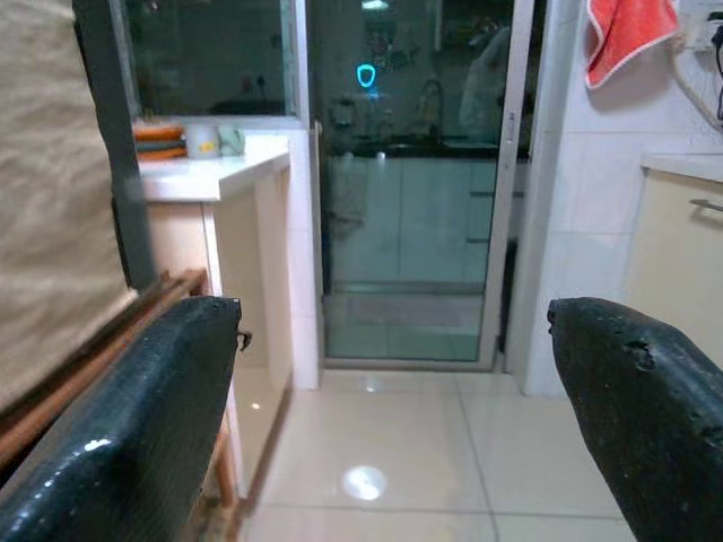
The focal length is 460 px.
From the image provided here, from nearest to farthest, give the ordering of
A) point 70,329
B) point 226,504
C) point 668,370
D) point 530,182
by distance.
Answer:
point 668,370 < point 70,329 < point 226,504 < point 530,182

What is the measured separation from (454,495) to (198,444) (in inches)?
42.77

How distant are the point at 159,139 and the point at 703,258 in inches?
46.90

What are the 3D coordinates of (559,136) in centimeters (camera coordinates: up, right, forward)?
(31.9, 49.6, 113.2)

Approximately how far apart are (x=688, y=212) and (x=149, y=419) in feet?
3.940

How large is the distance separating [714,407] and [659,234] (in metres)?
1.233

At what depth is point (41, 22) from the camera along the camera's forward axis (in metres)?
0.452

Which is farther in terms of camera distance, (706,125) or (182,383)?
(706,125)

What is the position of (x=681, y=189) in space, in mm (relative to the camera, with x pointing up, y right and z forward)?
(168, 718, 1015)

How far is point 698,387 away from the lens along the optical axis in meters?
0.063

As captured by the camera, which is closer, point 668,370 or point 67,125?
point 668,370

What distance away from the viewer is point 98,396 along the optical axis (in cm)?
6.2

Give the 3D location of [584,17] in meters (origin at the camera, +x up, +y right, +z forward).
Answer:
(0.552, 0.503, 1.018)

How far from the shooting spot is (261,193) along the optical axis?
3.303 ft

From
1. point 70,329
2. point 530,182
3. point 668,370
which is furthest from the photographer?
point 530,182

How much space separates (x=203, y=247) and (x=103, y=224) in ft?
0.869

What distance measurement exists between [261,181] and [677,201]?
3.066 ft

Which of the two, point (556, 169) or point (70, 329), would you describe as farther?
point (556, 169)

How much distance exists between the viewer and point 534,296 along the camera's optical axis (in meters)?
1.280

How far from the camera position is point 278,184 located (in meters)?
1.124

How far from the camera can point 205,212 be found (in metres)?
0.785

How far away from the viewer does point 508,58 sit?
1186mm

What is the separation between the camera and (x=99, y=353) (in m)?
0.523
